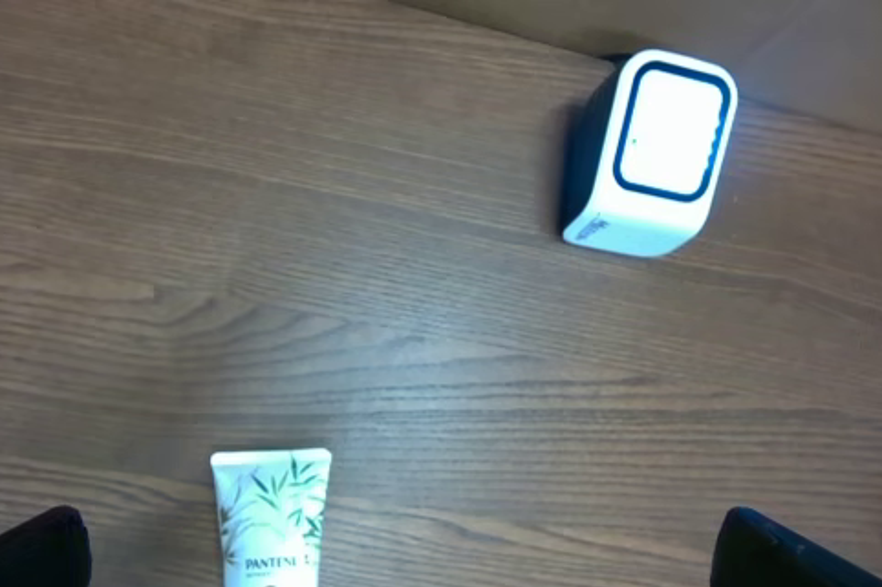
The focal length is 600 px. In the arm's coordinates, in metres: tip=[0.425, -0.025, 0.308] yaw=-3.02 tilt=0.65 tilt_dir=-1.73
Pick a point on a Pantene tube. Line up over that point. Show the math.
Pantene tube: pixel (268, 481)
Spot straight below the gripper: (292, 453)
Gap right in the picture ≈ -0.015 m
Gap up in the picture ≈ -0.017 m
Picture right, in the arm's axes = (cos(yaw), sin(yaw)) = (cos(-3.02), sin(-3.02)) = (-0.993, -0.121)
Picture up, in the arm's axes = (-sin(yaw), cos(yaw)) = (0.121, -0.993)
Move = gap right × picture right + gap up × picture up = -0.015 × (-0.993, -0.121) + (-0.017) × (0.121, -0.993) = (0.013, 0.019) m
New position = tip + move = (0.425, -0.025) + (0.013, 0.019) = (0.438, -0.006) m
Distance to move = √(0.013² + 0.019²) = 0.023 m
Lined up before moving (within 0.02 m)? 0.023 ≥ 0.02, so no
